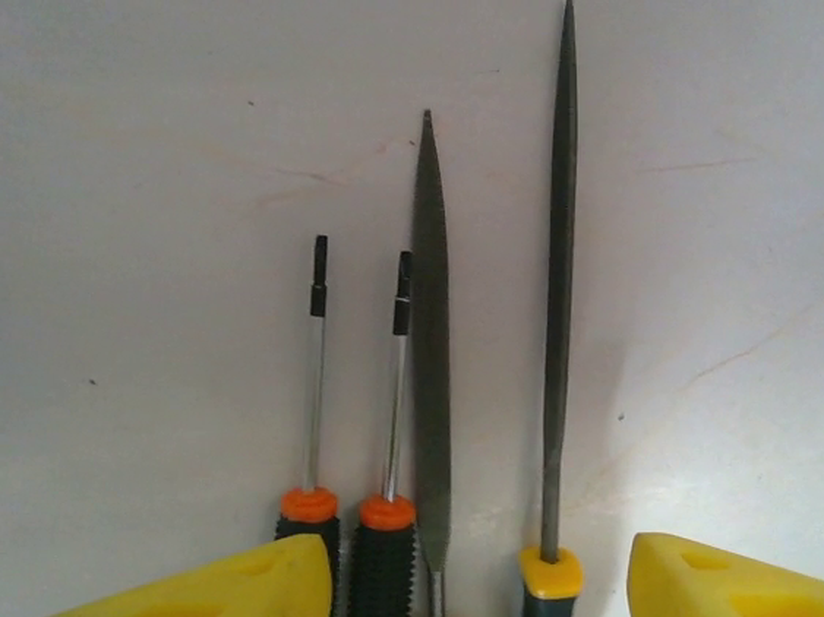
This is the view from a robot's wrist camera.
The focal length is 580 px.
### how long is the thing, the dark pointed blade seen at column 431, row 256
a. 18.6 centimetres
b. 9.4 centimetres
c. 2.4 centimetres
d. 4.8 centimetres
b

